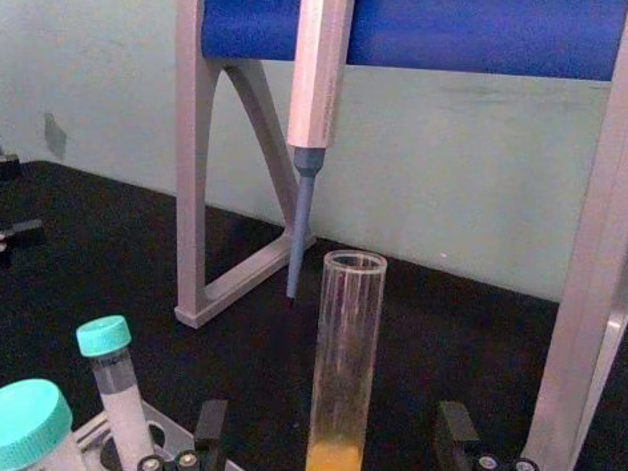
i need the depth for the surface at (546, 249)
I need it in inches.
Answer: 16.1 in
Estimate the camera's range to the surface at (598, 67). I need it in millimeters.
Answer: 224 mm
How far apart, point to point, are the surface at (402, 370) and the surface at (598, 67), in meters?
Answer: 0.224 m
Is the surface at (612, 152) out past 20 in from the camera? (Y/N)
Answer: N
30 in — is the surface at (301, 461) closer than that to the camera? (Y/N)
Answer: Y
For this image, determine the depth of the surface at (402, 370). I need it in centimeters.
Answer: 36.2 cm
